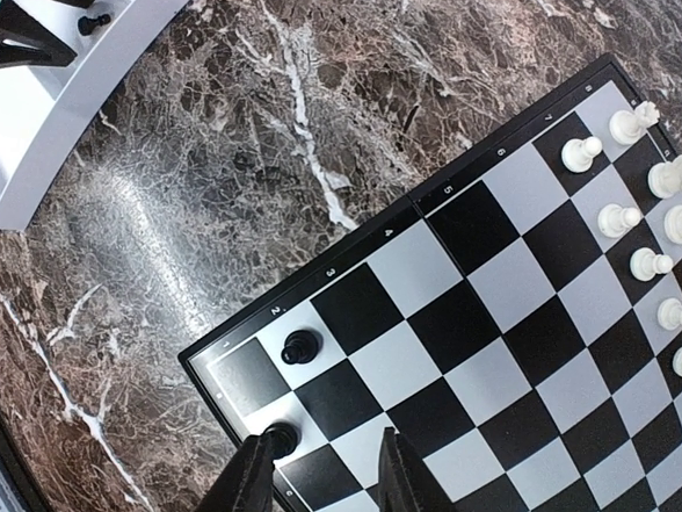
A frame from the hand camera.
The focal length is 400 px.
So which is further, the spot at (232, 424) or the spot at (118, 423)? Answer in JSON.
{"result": "spot at (118, 423)"}
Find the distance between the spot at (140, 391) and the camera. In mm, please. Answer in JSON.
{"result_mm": 212}
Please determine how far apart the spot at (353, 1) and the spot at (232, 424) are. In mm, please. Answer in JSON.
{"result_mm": 240}
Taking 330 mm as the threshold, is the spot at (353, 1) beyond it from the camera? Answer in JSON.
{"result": false}
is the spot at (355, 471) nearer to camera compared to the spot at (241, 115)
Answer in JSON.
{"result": true}
